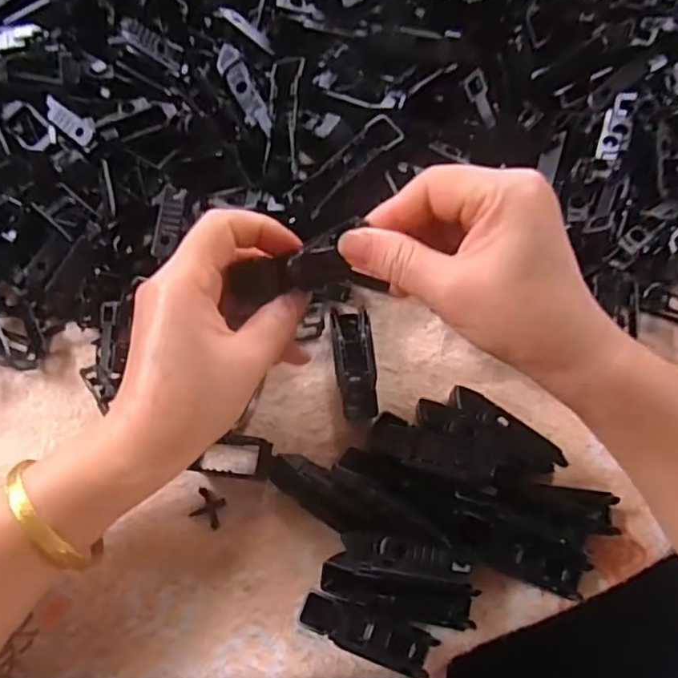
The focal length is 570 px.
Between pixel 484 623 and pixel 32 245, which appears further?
pixel 32 245

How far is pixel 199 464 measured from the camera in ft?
1.00

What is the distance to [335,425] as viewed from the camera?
0.32 meters

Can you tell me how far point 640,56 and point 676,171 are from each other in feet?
0.22

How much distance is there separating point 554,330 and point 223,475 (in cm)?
18.1

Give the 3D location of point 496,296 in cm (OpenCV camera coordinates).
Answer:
(6.2, -1.3, 23.5)

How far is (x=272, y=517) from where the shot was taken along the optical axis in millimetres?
292

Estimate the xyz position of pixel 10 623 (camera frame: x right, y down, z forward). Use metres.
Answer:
(-0.153, 0.134, 0.242)

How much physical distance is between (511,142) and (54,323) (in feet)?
0.96

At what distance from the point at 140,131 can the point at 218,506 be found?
22.6 cm

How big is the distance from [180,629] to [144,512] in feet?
0.21

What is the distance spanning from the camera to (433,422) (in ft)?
0.98

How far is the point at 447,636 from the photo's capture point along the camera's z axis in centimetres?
27.2

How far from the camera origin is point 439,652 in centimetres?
27.0

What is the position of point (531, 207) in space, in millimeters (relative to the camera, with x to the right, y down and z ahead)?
(74, -47, 236)

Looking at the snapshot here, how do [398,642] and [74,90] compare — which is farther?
[74,90]

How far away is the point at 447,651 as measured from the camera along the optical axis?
0.891 ft

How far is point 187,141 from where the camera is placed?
35.8 centimetres

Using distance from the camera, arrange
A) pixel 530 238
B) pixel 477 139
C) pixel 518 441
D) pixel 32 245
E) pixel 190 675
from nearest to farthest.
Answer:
pixel 530 238 → pixel 190 675 → pixel 518 441 → pixel 32 245 → pixel 477 139

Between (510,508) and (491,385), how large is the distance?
7.4 centimetres

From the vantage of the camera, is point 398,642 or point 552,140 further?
point 552,140

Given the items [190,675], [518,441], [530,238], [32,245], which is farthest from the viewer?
[32,245]

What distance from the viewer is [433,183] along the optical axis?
0.823 feet
